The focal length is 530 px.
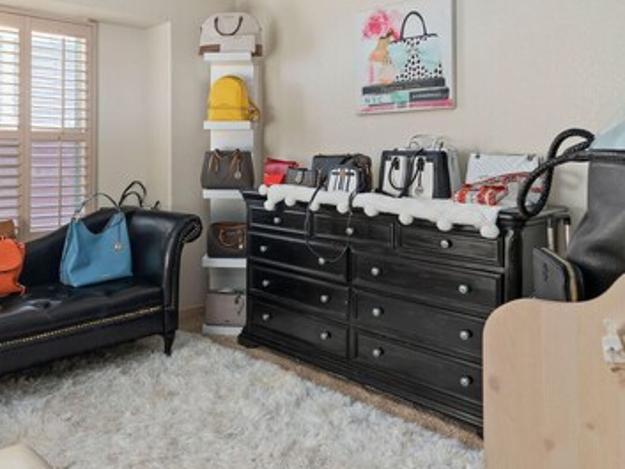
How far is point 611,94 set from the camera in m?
2.56

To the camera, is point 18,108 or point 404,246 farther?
point 18,108

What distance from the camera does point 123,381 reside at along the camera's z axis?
2.81 metres

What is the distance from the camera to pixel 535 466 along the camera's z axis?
936mm

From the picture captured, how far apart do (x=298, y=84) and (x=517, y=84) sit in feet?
5.06

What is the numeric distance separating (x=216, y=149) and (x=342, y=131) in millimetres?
909

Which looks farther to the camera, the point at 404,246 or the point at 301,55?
the point at 301,55

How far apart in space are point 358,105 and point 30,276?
7.62 feet

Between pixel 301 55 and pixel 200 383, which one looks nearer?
pixel 200 383

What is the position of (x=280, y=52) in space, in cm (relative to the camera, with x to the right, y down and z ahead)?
(-25, -138, 392)

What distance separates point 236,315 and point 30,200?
164 cm

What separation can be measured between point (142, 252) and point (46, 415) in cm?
114

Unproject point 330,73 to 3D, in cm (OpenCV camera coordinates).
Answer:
(11, -111, 361)

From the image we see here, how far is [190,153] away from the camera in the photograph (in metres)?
3.96

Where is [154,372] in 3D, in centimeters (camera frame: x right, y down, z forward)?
(-89, 77, 296)

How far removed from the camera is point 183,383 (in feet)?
9.38

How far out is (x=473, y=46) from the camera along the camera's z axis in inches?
117

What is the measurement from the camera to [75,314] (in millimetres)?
2695

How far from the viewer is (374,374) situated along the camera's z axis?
114 inches

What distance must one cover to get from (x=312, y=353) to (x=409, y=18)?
6.68 ft

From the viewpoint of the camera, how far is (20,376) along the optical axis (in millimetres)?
2826
